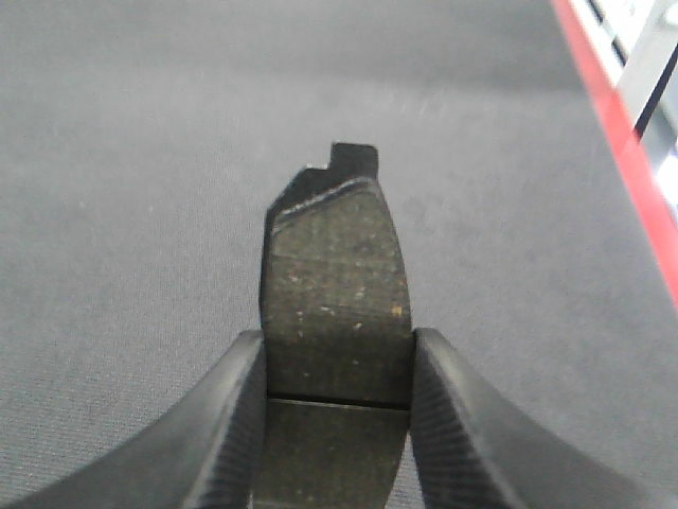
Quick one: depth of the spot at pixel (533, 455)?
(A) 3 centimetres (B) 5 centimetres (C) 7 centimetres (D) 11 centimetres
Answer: (C) 7 centimetres
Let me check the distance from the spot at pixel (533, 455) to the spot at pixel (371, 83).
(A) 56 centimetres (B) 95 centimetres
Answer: (A) 56 centimetres
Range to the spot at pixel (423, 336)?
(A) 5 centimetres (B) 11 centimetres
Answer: (B) 11 centimetres
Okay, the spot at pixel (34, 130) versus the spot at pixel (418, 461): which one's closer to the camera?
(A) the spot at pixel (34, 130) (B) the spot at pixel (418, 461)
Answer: (B) the spot at pixel (418, 461)
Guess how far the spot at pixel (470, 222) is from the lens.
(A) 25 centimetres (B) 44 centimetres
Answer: (B) 44 centimetres
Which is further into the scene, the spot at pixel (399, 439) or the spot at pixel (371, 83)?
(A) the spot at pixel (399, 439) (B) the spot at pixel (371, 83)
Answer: (B) the spot at pixel (371, 83)
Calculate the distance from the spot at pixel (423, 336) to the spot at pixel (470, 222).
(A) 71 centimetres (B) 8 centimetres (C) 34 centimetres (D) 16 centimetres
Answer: (C) 34 centimetres
